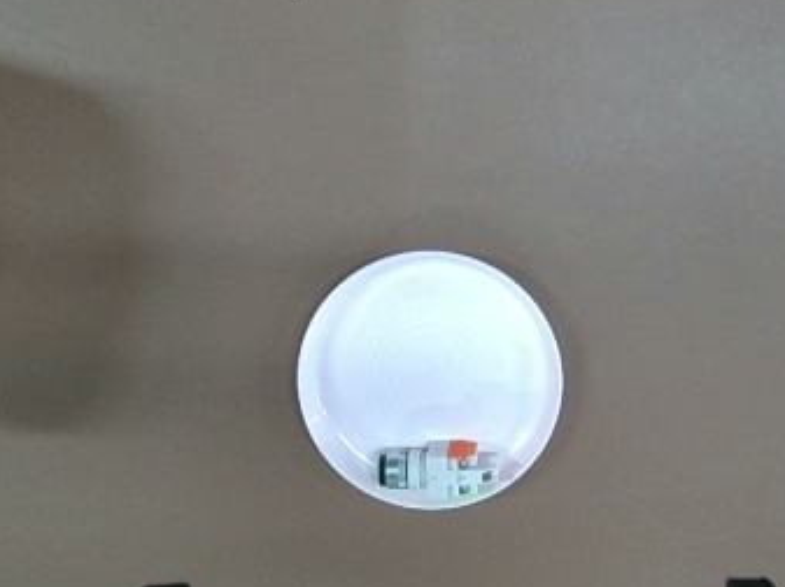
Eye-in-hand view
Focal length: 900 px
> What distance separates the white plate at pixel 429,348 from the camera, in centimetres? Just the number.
63.6
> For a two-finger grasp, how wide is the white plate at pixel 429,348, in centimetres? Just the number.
18.4
